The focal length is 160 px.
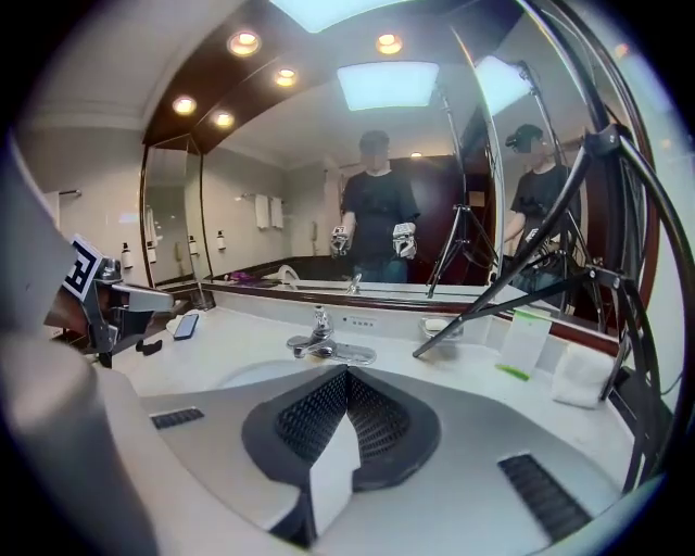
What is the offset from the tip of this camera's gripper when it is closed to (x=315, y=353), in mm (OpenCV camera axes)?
(-85, 149, 311)

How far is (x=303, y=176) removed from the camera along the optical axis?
6.016 ft

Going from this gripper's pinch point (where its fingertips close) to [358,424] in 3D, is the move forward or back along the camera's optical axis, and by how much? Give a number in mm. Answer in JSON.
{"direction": "back", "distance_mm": 19}

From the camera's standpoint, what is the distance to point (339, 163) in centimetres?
180.7

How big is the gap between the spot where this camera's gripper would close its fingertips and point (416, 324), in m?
0.366

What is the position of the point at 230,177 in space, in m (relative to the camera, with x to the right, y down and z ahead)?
(-1.125, -0.966, 1.206)

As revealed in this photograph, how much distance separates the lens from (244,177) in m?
1.347

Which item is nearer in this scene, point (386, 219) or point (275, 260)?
point (386, 219)

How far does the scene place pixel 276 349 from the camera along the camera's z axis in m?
0.444

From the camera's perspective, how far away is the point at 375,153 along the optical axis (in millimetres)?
885

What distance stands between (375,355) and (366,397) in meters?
0.344

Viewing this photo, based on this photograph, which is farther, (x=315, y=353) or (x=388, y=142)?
(x=388, y=142)

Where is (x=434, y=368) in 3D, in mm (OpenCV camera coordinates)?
(198, 207, 327)

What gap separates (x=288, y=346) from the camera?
0.452 metres

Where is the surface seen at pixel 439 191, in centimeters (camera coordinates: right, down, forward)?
(93.5, -91.2, 146.2)

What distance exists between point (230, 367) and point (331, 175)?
213.0 centimetres

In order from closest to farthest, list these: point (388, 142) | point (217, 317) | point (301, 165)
point (217, 317) → point (388, 142) → point (301, 165)

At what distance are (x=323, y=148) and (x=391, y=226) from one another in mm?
1454

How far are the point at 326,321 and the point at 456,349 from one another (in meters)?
0.354

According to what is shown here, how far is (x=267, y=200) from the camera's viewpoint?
1.583 metres

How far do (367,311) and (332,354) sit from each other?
15.3 cm

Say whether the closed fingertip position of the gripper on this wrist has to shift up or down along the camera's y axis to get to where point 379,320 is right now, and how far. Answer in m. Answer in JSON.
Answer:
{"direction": "down", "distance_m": 0.065}

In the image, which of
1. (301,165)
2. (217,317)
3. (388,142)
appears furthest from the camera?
(301,165)

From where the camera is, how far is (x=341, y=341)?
1.539 feet

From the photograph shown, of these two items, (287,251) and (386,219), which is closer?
(386,219)

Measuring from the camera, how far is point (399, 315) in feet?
1.401

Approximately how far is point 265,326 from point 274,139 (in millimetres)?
1847
